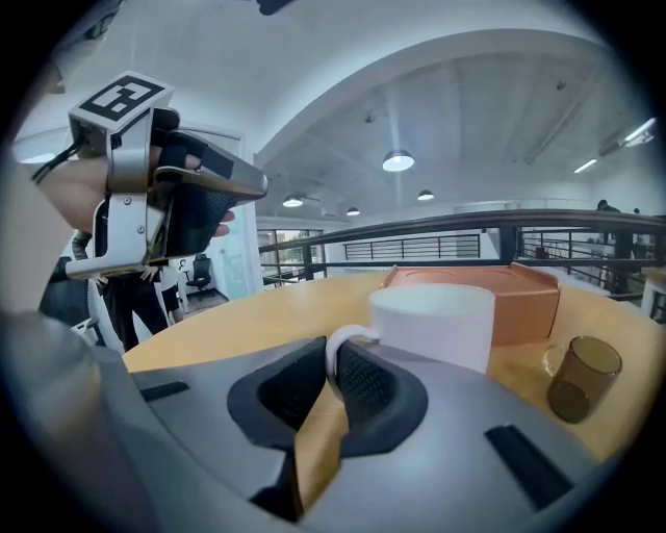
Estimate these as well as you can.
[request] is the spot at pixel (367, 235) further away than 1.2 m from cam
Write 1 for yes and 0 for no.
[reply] 0
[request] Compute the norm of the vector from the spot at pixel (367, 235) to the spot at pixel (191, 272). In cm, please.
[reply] My estimate is 456.9 cm.
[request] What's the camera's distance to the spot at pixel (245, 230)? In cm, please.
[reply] 156.5 cm or so.
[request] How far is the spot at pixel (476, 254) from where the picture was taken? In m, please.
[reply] I'd estimate 4.163 m.
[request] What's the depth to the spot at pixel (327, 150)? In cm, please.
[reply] The depth is 344.6 cm.
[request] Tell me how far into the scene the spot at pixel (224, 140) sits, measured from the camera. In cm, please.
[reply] It's 133.4 cm away.
